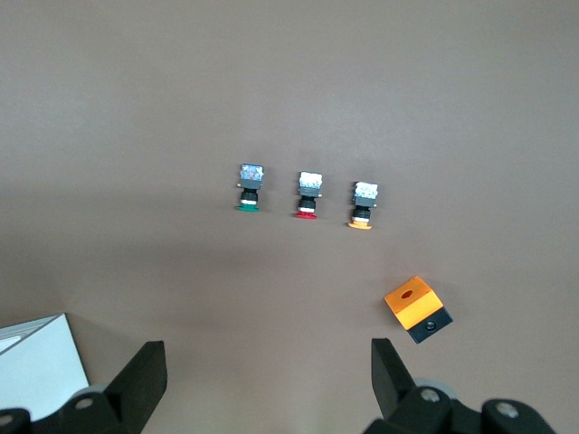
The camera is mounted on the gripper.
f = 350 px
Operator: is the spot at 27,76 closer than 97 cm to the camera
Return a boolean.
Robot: true
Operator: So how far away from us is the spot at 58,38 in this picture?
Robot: 56.5 cm
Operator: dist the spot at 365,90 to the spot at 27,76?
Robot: 55.9 cm
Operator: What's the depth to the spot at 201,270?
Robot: 62.7 cm
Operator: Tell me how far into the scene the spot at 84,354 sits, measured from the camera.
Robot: 65.8 cm
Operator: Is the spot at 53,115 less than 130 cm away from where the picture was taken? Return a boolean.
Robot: true
